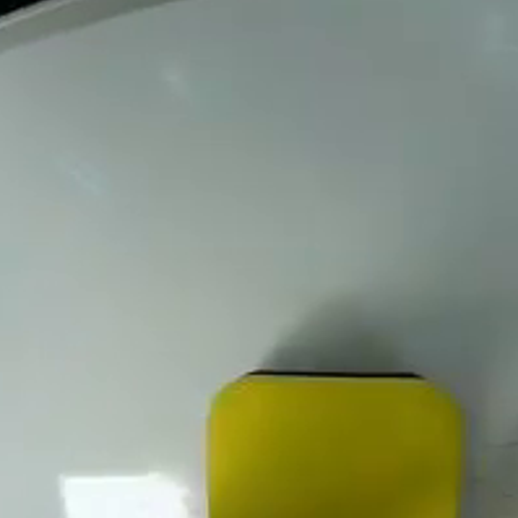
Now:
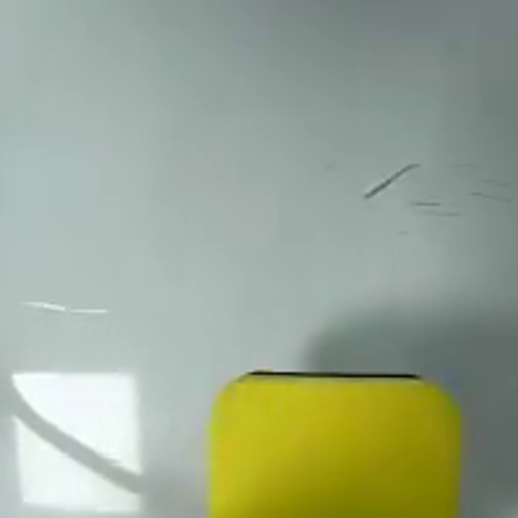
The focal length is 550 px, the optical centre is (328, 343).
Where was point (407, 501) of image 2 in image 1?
moved
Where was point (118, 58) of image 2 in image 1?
out of view
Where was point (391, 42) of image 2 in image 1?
out of view
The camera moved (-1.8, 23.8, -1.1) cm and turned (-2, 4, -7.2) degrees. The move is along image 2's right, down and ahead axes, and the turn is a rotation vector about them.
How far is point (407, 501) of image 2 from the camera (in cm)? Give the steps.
Match in image 1: it moved, so can't triangulate
Depth by eye ≈ 10.1 cm
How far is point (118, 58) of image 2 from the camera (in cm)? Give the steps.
Match in image 1: out of view, so can't triangulate
Depth by eye ≈ 15.5 cm
